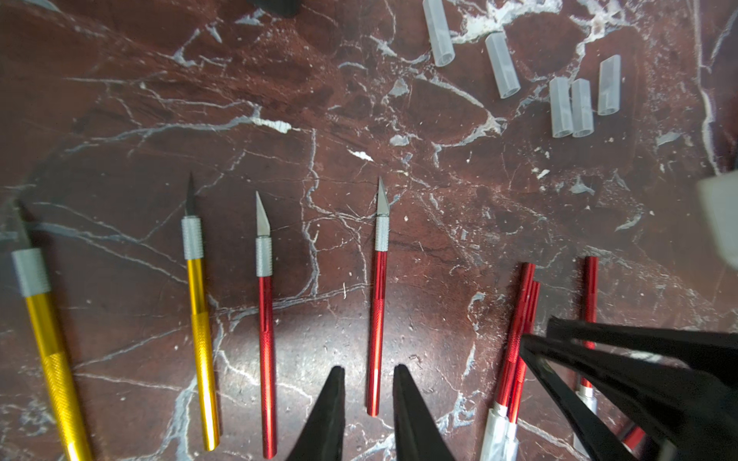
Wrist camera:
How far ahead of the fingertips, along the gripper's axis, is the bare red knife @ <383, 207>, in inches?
3.5 in
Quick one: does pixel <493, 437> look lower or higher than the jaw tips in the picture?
lower
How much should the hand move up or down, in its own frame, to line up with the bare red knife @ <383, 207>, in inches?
up: 1.1 in
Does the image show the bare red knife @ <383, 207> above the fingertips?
yes
